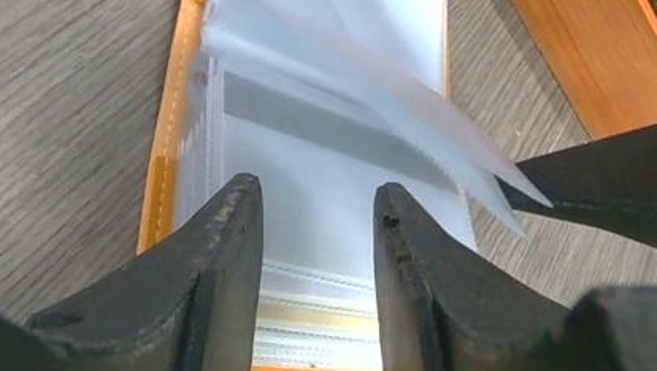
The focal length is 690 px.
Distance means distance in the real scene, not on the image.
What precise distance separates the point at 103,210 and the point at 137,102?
28 millimetres

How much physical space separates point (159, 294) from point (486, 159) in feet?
0.45

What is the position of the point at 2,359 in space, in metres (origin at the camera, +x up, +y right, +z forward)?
(-0.010, -0.018, 0.039)

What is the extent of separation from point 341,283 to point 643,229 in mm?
75

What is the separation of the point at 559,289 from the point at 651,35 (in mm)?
106

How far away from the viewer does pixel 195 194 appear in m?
0.16

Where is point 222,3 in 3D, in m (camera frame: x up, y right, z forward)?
(0.047, -0.027, 0.174)

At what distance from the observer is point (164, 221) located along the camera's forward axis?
0.544 ft

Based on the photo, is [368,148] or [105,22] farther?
[368,148]

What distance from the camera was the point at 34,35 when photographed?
0.15 m

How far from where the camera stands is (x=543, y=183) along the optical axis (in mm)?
195

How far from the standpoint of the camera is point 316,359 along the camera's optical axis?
6.80 inches

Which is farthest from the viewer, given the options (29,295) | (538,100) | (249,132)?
(538,100)

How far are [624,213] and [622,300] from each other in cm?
14.7

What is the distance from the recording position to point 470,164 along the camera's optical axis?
0.649 feet

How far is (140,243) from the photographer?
0.529 feet

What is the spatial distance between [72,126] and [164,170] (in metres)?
0.02

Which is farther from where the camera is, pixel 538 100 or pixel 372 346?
pixel 538 100

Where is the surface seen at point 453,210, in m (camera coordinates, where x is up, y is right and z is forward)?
(-0.007, 0.038, 0.211)

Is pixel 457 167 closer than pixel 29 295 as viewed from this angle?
No

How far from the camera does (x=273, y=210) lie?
16.8 cm

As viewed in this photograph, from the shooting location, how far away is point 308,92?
0.603ft

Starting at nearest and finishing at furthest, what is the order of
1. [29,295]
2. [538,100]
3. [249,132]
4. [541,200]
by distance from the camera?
[29,295] < [249,132] < [541,200] < [538,100]
